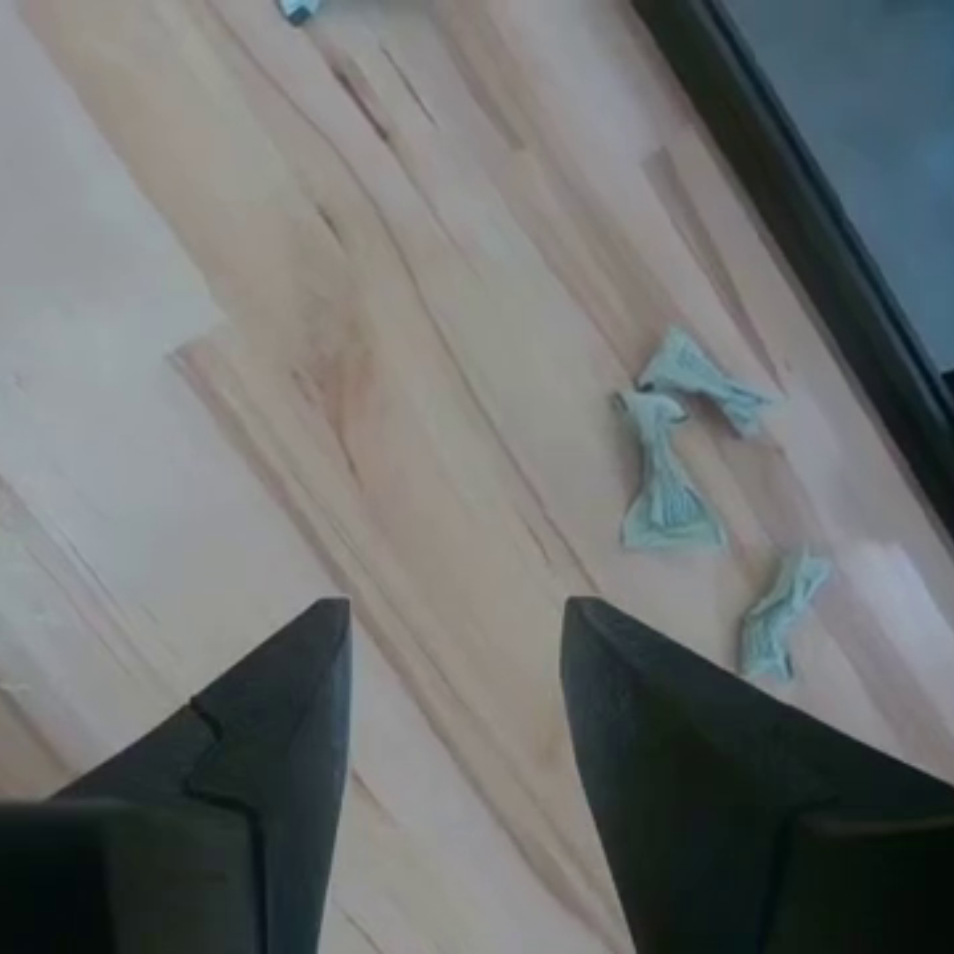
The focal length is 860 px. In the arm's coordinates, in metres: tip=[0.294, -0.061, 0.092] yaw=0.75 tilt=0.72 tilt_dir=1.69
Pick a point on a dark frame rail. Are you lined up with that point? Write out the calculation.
Dark frame rail: at (854, 316)
Spot straight below the gripper: (209, 642)
Error right in the picture ≈ 0.260 m
Error up in the picture ≈ 0.131 m
Picture right, in the arm's axes = (cos(yaw), sin(yaw)) = (cos(0.75), sin(0.75)) = (0.732, 0.682)
Picture up, in the arm's axes = (-sin(yaw), cos(yaw)) = (-0.682, 0.732)
Move = error right × picture right + error up × picture up = 0.260 × (0.732, 0.682) + 0.131 × (-0.682, 0.732) = (0.101, 0.273) m
Goal = tip + move = (0.294, -0.061) + (0.101, 0.273) = (0.395, 0.212) m
Length of the move = √(0.101² + 0.273²) = 0.291 m
Lined up (within 0.02 m)? 0.291 ≥ 0.02, so no
